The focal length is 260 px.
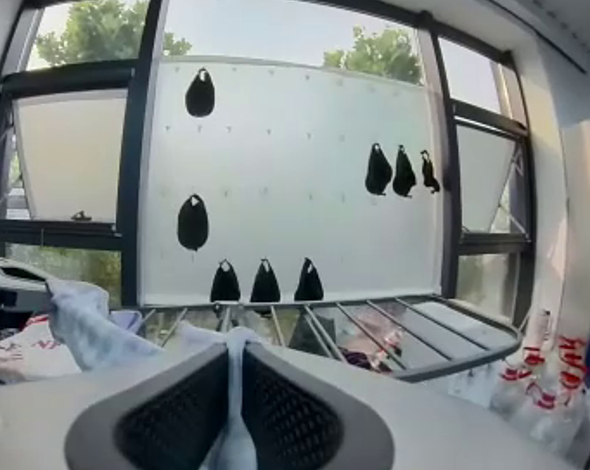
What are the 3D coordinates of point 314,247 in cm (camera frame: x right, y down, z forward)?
(9.6, 6.5, 132.6)

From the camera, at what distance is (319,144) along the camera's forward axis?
130.7cm

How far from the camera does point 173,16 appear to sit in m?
1.061

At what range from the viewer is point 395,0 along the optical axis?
4.334 ft

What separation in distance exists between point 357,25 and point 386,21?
9.88 inches

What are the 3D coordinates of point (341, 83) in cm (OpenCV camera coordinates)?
(28.2, -82.3, 133.0)

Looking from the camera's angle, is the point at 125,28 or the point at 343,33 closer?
the point at 125,28

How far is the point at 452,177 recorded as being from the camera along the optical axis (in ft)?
4.739

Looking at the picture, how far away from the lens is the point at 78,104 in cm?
98.5

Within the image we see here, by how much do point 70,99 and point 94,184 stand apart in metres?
0.510

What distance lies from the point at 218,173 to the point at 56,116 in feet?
3.244

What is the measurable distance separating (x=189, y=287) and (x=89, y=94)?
1.155 metres

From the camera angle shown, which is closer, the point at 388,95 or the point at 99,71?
the point at 99,71

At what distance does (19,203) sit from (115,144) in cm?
77.9

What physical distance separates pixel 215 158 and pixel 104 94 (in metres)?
0.712

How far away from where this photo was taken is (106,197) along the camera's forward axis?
1083 mm

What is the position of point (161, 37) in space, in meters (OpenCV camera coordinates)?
(-0.653, -1.042, 1.030)

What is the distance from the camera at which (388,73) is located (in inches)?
55.90

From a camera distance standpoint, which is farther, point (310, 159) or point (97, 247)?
point (310, 159)

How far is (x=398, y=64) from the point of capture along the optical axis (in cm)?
144.0

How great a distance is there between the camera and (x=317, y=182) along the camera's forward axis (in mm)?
1314
